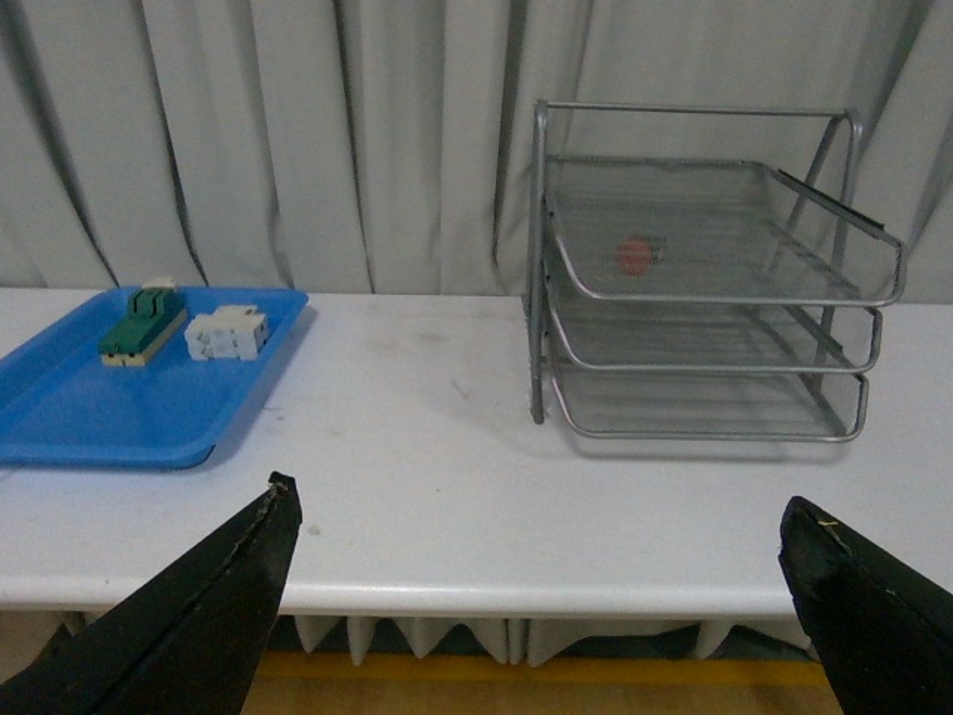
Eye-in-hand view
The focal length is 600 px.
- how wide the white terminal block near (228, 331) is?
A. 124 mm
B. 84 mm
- B. 84 mm
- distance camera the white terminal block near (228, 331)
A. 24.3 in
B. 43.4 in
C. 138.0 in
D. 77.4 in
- A. 24.3 in
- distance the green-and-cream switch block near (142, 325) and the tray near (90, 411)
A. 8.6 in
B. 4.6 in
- B. 4.6 in
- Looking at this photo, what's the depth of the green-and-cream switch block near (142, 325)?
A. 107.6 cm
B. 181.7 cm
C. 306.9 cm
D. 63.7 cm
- D. 63.7 cm
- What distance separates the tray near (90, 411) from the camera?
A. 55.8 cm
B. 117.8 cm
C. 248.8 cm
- A. 55.8 cm
